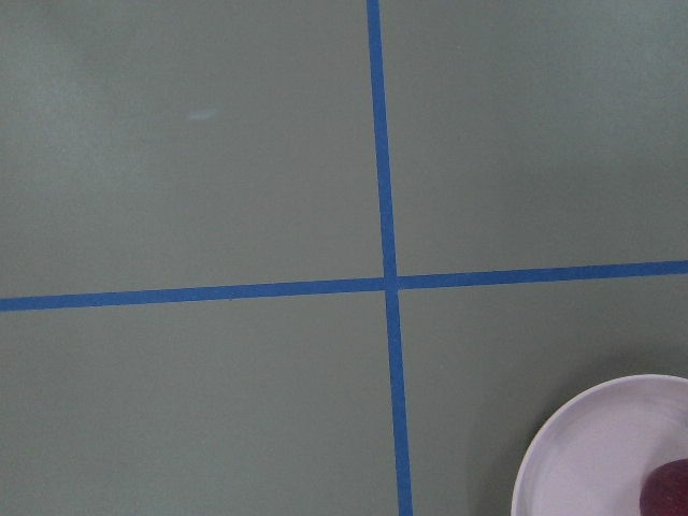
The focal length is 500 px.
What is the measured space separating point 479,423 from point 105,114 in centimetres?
37.7

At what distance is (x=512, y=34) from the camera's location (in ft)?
1.310

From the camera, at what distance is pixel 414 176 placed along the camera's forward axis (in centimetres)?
38.9

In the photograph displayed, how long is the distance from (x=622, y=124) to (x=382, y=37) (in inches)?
7.95

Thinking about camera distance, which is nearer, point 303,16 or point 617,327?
point 617,327

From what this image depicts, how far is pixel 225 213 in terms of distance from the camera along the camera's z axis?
38.9 cm

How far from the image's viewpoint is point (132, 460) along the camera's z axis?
372mm

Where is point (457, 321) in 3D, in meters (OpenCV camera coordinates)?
(0.086, 0.047, 0.378)

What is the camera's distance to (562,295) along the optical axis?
0.379m

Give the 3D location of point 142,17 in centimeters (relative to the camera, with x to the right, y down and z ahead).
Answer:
(-16.5, -19.8, 40.6)

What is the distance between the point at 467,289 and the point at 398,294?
5.2 centimetres

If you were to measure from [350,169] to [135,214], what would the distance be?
0.172 meters

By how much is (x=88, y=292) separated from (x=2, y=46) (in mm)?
218

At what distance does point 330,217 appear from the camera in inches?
15.25

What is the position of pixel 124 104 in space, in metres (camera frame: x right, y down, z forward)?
(-0.176, -0.124, 0.399)

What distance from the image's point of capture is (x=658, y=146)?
15.28 inches

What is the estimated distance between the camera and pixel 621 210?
38.4 centimetres

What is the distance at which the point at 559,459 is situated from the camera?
0.358 m

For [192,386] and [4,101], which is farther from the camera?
[4,101]

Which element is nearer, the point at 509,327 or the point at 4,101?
the point at 509,327

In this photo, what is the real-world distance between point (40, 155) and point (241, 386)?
0.799 feet
